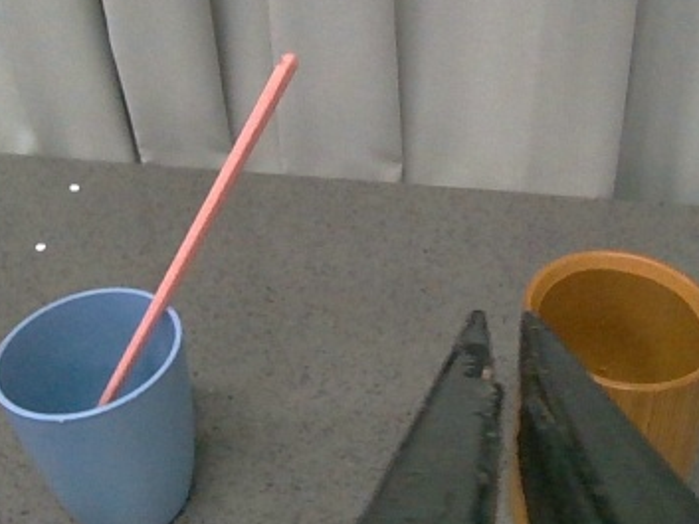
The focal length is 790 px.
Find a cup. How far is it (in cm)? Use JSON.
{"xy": [98, 443], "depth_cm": 32.3}
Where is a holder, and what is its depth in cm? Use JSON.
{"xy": [626, 352], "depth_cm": 37.4}
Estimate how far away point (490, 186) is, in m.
0.64
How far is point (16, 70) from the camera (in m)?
0.63
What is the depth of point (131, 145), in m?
0.66
